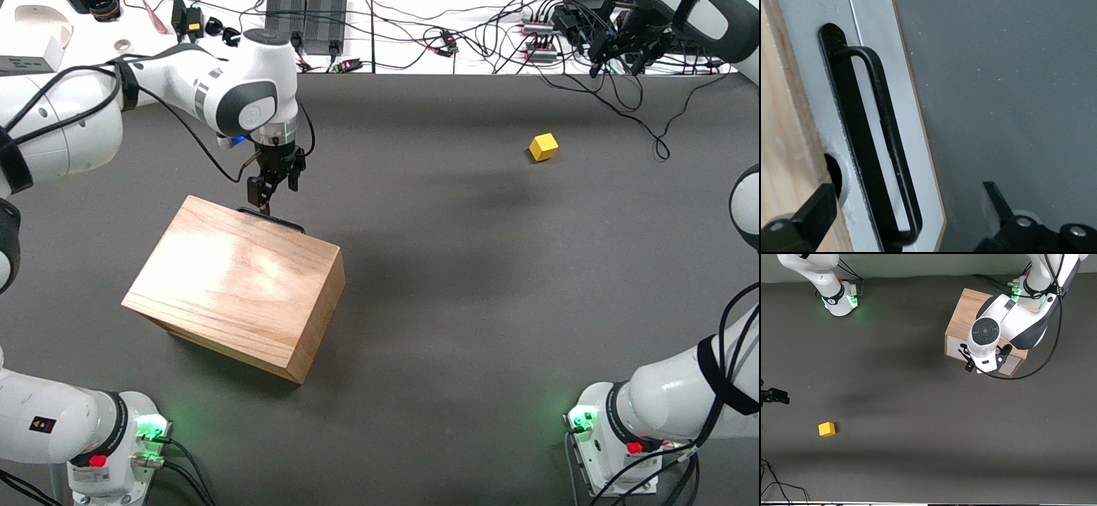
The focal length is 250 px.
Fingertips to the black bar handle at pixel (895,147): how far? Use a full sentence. The gap between the jaw tips and the black bar handle at pixel (895,147) is about 42 millimetres.
